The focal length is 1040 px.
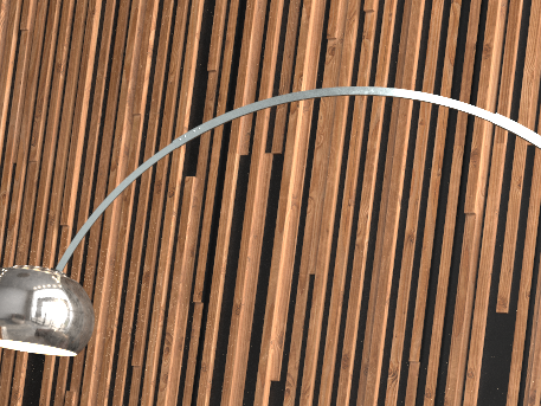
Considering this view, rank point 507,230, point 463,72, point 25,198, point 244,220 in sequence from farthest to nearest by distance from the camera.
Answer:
point 25,198, point 244,220, point 463,72, point 507,230

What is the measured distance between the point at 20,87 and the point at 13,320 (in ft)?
9.64

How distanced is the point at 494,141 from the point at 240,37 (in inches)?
53.6

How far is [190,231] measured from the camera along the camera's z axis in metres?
4.79

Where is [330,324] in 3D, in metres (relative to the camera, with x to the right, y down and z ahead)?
(0.24, 0.49, 4.27)

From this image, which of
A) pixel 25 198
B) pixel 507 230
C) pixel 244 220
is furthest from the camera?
pixel 25 198

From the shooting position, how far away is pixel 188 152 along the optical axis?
16.2ft

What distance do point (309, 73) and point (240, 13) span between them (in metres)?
0.49

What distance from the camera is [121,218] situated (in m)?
5.00

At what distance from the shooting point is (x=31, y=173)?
5.36m

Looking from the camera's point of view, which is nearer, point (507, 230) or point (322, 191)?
point (507, 230)

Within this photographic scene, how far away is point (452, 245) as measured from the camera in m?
4.10

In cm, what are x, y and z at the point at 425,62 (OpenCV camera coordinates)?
(63, -56, 443)

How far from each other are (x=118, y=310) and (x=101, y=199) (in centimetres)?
54

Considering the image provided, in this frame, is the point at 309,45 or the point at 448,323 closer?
the point at 448,323

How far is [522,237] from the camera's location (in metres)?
3.98

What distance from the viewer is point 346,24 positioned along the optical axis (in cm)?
465

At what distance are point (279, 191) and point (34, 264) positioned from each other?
134cm

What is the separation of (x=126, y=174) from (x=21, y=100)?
0.80 m

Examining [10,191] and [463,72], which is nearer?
[463,72]

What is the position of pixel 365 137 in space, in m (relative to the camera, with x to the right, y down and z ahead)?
(0.39, -0.26, 4.47)

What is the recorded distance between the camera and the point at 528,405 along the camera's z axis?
12.3 feet

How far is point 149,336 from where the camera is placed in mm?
4714
